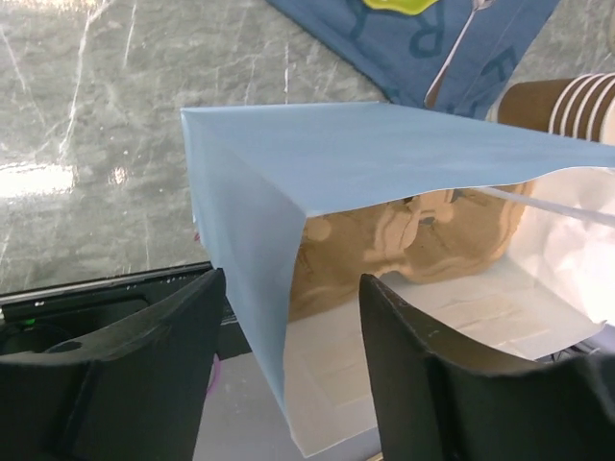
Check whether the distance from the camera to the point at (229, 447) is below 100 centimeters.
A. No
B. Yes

B

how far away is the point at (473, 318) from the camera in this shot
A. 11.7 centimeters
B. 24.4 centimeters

B

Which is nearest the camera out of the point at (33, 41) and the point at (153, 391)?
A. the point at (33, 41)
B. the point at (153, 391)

B

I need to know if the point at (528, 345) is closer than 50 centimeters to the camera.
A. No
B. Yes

B

